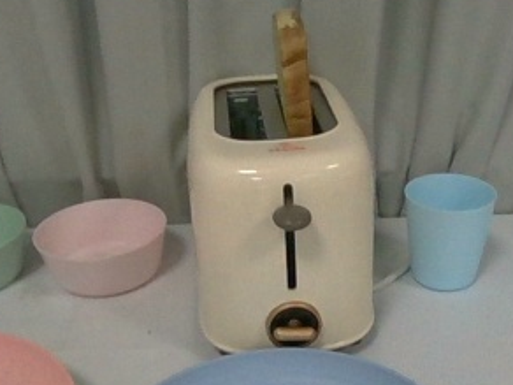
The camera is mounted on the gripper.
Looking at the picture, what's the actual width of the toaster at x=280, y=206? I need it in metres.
About 0.127 m.
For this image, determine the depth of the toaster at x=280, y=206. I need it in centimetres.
About 45.5 cm.
